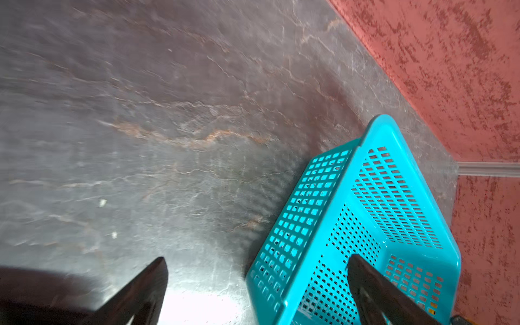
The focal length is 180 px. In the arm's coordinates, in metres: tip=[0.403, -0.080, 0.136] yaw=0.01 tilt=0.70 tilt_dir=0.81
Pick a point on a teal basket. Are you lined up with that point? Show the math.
Teal basket: pixel (361, 207)
Where the gripper would land if lowered vertically: (200, 211)
Error right in the image ≈ 0.280 m
Error up in the image ≈ -0.024 m, after correcting for the viewing angle (in raw pixels, the point is above the landing spot)
Image right, in the arm's axes = (cos(yaw), sin(yaw)) = (cos(0.01), sin(0.01)) = (1.000, 0.010)
Image up, in the arm's axes = (-sin(yaw), cos(yaw)) = (-0.010, 1.000)
Move = error right × image right + error up × image up = 0.280 × (1.000, 0.010) + (-0.024) × (-0.010, 1.000) = (0.280, -0.021) m
New position = tip + move = (0.403, -0.080) + (0.280, -0.021) = (0.683, -0.101) m
Length of the move = √(0.280² + (-0.021)²) = 0.281 m
Lined up (within 0.02 m)? 0.281 ≥ 0.02, so no
